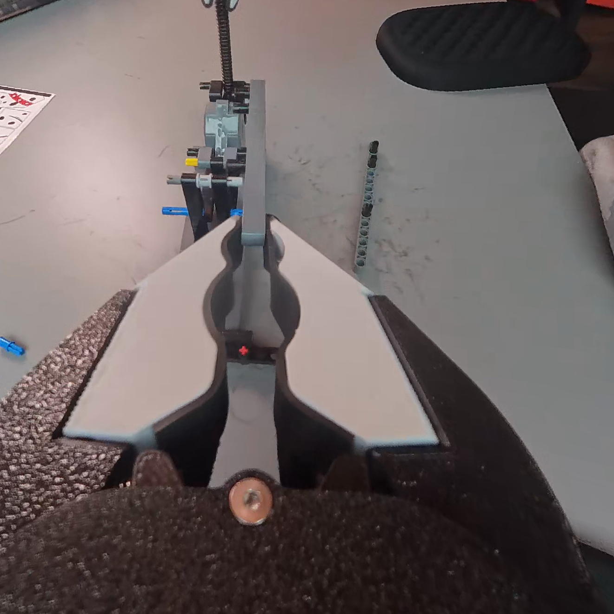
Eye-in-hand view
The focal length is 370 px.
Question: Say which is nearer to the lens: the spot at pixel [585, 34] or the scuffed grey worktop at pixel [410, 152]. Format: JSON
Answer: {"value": "scuffed grey worktop at pixel [410, 152]"}

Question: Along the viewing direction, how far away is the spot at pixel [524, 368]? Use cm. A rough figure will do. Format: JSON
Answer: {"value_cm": 22}

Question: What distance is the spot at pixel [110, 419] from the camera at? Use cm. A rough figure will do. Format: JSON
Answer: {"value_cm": 6}

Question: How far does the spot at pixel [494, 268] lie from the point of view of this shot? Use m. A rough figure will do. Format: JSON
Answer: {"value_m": 0.25}

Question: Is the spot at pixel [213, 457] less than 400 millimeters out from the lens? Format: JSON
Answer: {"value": true}

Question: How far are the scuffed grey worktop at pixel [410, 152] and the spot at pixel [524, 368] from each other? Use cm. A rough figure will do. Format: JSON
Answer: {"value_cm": 17}

